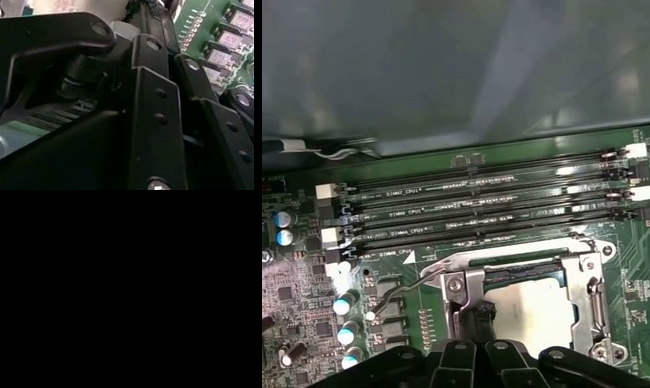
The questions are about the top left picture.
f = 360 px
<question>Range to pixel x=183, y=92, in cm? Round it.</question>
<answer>approx. 11 centimeters</answer>
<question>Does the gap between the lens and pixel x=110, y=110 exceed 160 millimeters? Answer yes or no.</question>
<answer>no</answer>
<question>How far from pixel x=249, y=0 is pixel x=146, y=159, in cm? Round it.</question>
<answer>approx. 10 centimeters</answer>
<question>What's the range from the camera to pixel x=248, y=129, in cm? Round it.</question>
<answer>approx. 12 centimeters</answer>
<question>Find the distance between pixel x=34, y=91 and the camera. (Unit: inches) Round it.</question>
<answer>approx. 4 inches</answer>
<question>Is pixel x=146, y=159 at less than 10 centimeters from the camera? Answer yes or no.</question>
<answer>yes</answer>
